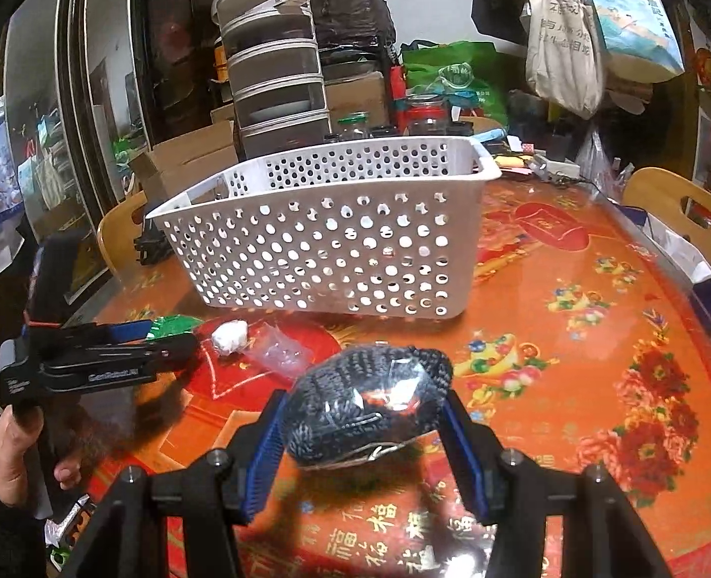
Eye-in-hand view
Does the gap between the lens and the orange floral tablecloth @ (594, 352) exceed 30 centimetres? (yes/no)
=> No
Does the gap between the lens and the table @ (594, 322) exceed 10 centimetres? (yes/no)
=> Yes
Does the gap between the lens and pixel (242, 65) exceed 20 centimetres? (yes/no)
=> Yes
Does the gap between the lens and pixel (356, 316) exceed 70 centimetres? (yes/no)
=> No
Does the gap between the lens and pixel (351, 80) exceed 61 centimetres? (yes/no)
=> Yes
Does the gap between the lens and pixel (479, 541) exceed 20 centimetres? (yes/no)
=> No
